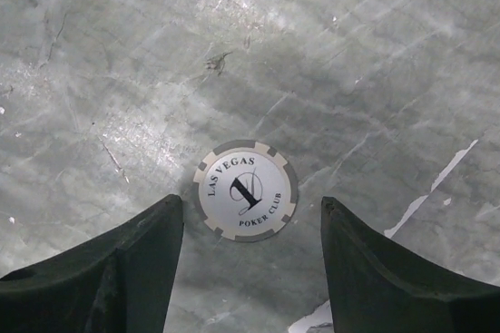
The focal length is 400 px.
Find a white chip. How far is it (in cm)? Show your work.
Location: (245, 180)
Endpoints: (197, 190), (297, 190)
Size in pixels = 297 − 197 = 100 px
Actual size ≈ 3.8 cm
Depth = focal length × actual size ÷ size in pixels = 400 × 3.8 ÷ 100 = 15.2 cm
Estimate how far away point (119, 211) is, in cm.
15.7
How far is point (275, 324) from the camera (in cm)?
16.5
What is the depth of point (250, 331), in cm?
16.6
